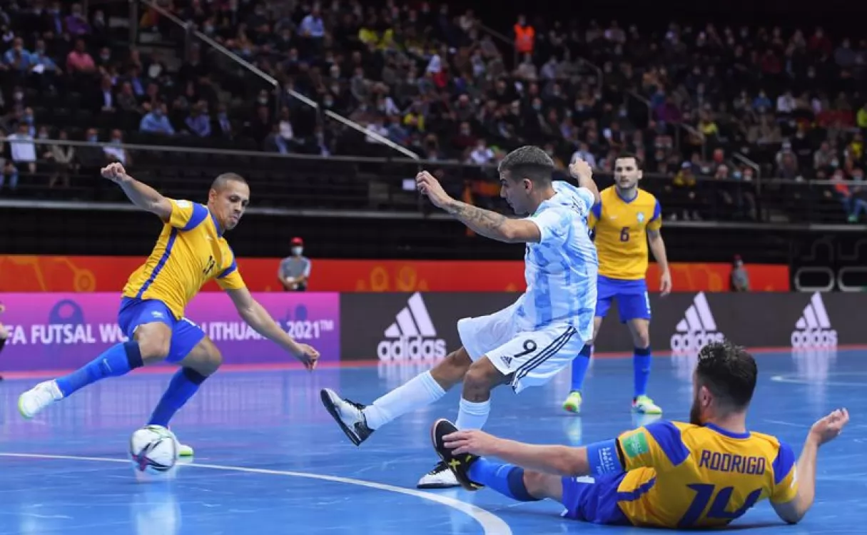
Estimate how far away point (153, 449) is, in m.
7.793
